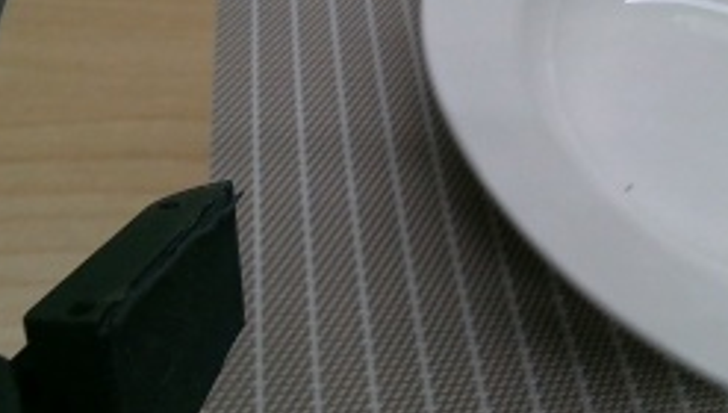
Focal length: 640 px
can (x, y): Can not found.
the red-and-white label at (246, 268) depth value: Can't see any red-and-white label.
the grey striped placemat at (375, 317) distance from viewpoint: 16 cm.
